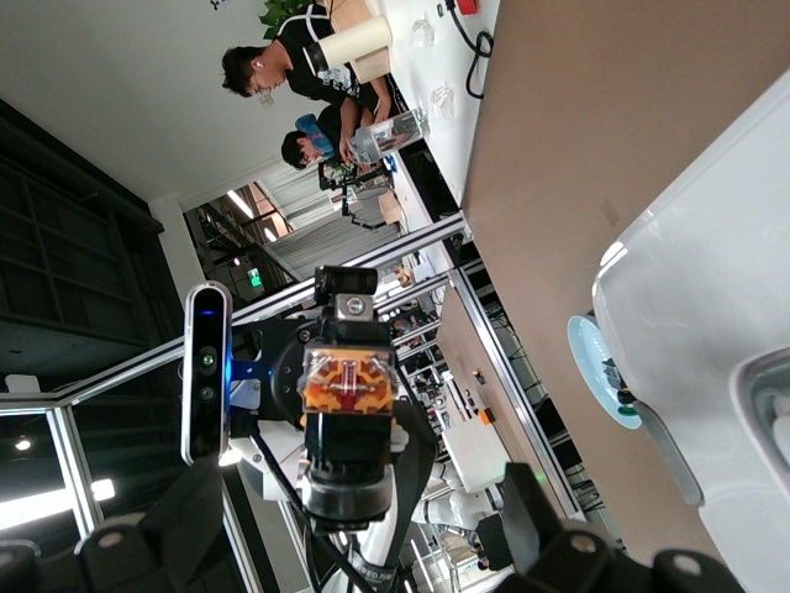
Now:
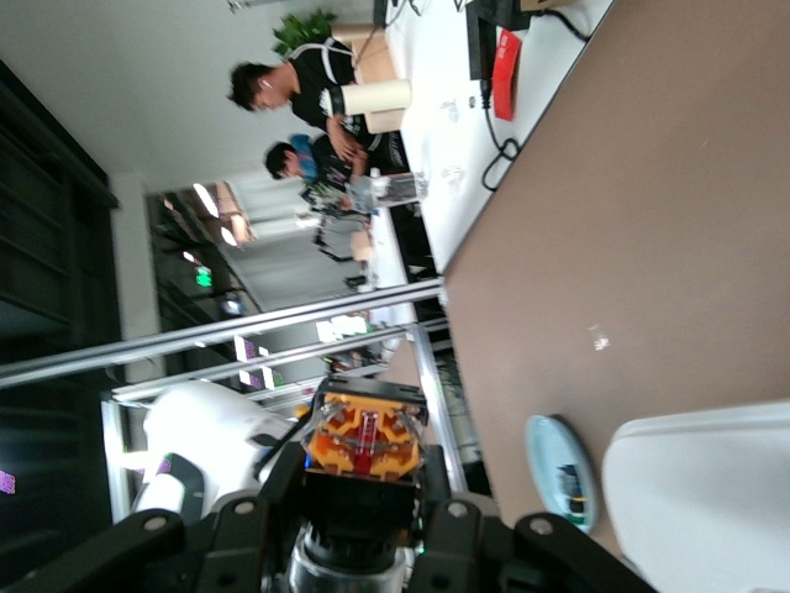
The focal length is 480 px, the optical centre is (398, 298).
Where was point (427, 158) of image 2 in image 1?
[419, 90]
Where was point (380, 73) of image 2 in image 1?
[355, 16]
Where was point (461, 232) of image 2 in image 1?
[466, 155]
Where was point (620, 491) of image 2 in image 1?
[610, 327]
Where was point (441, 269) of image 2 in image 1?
[460, 202]
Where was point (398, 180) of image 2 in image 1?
[397, 121]
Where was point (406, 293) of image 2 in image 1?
[431, 233]
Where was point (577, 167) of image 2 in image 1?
[545, 32]
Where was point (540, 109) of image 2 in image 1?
out of view
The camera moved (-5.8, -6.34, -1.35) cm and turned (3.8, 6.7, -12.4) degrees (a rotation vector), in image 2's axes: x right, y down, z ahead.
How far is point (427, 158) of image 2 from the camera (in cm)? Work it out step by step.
In image 1: (419, 90)
Lens distortion: small
Without the rotation = (419, 90) rotated by (-3.8, -6.7, 12.4) degrees = (403, 130)
Parallax in y = 130 - 158 = -28 px
Pixels from centre = 130 - 298 = -168 px
Depth = (focal length × move down - pixels from centre × move ahead) / parallax = (480 × (-6.34) - (-168) × (-1.35)) / (-28) = (-3043.2 - 226.8) / (-28) = -3270 / (-28) = 116.8 cm
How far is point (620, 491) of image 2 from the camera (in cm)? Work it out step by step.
In image 1: (610, 327)
Lens distortion: small
Without the rotation = (610, 327) rotated by (-3.8, -6.7, 12.4) degrees = (534, 395)
Parallax in y = 395 - 491 = -96 px
Pixels from centre = 395 - 298 = 97 px
Depth = (focal length × move down - pixels from centre × move ahead) / parallax = (480 × (-6.34) - 97 × (-1.35)) / (-96) = (-3043.2 - (-130.95)) / (-96) = -2912.25 / (-96) = 30.3 cm
